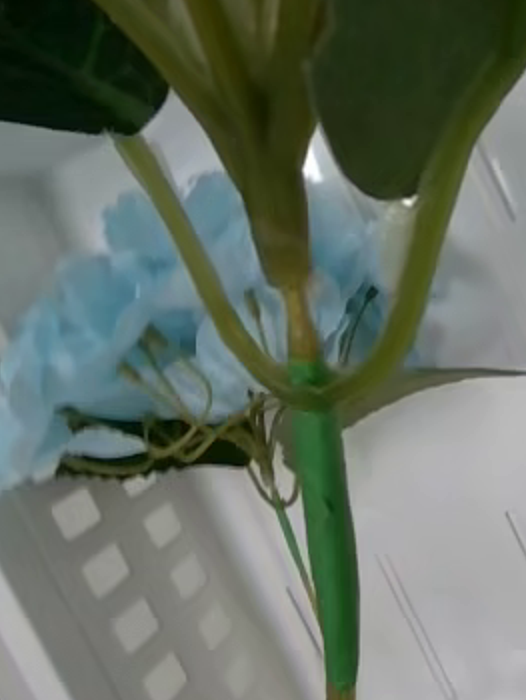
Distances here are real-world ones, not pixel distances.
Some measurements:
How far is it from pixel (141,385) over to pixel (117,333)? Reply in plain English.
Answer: That's roughly 23 mm.
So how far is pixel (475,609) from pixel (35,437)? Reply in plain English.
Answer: roughly 189 mm
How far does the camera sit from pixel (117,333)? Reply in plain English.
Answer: It's 258 mm away.
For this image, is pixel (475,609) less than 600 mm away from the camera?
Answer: yes
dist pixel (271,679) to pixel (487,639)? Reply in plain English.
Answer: Roughly 101 mm.
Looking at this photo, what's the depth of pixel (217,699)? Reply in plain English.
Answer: Roughly 327 mm.
